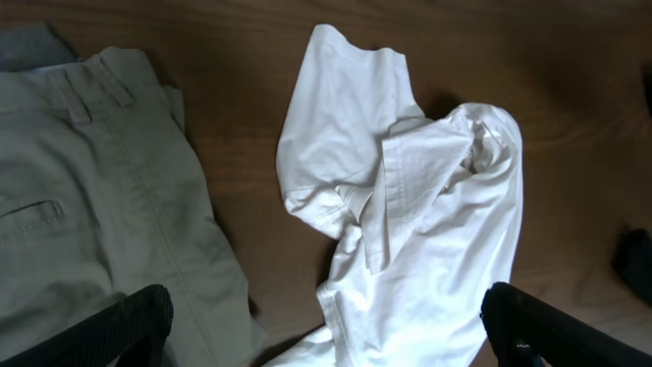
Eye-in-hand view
To bring the tool in line with the khaki shorts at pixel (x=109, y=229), nudge it left.
The approach depth from the fingertips to the khaki shorts is about 5 in.
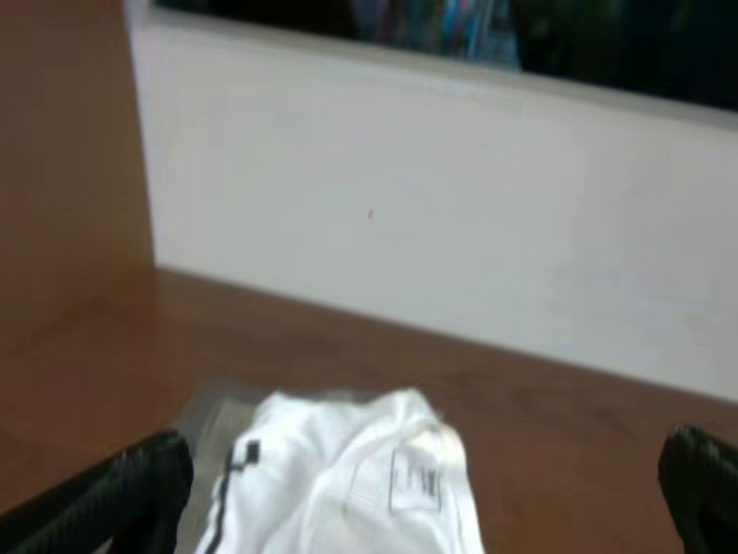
To bring the tool in line with the white T-shirt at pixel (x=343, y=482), nudge it left.
The approach depth from the fingertips to the white T-shirt is about 8 in.
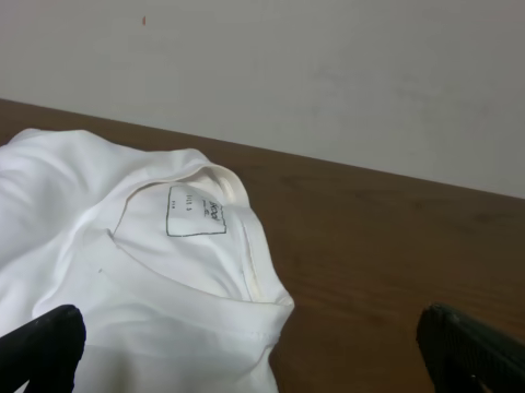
To bring the tool in line with the white T-shirt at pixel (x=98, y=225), nudge it left.
The approach depth from the fingertips to the white T-shirt is about 5 in.
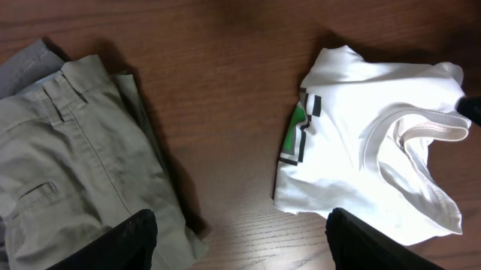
To bring the tool in line with the white T-shirt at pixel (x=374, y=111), nudge it right.
The approach depth from the fingertips to the white T-shirt is about 7 in.
